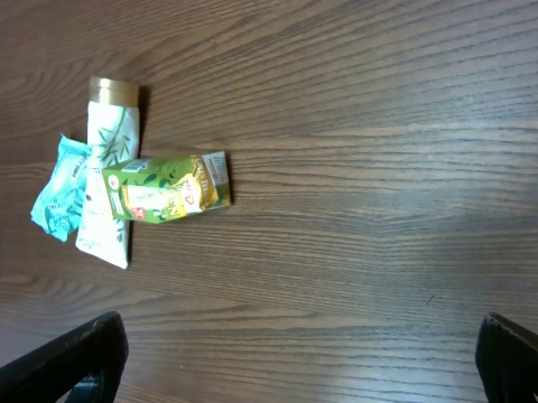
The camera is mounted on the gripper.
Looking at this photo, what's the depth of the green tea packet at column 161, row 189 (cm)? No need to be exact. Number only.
34
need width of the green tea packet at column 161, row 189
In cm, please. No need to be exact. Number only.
6
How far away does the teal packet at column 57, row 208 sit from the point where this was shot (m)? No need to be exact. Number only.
0.43
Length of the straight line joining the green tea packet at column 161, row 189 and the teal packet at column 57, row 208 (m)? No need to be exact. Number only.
0.19
